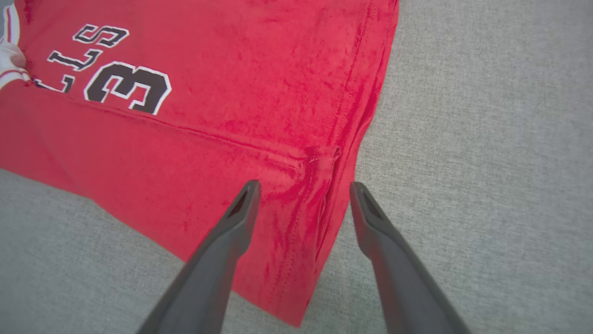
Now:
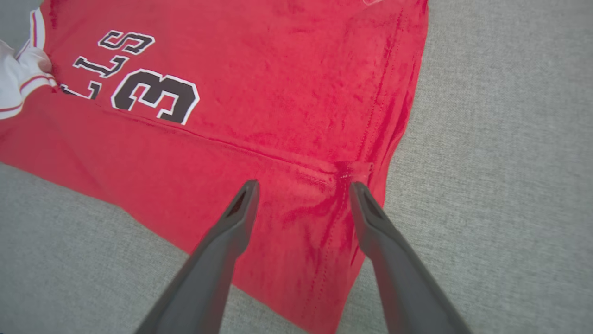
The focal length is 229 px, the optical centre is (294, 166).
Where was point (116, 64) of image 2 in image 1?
[89, 57]
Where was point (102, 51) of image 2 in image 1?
[77, 45]
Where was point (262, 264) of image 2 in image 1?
hidden
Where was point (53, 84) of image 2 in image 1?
[27, 78]
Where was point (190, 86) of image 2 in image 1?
[162, 77]
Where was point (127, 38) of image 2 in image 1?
[101, 31]
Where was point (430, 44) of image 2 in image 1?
[401, 32]
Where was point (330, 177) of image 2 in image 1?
[299, 163]
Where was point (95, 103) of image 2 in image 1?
[68, 96]
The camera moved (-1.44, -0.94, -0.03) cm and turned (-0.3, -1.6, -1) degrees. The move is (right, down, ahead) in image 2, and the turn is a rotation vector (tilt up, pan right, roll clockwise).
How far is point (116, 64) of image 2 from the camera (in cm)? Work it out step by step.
Same point in image 1: (89, 57)
Lens distortion: too large to triangulate
Depth by eye ~ 20.7 cm
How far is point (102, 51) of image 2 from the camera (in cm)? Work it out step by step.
Same point in image 1: (77, 45)
Lens distortion: too large to triangulate
Depth by eye ~ 21.8 cm
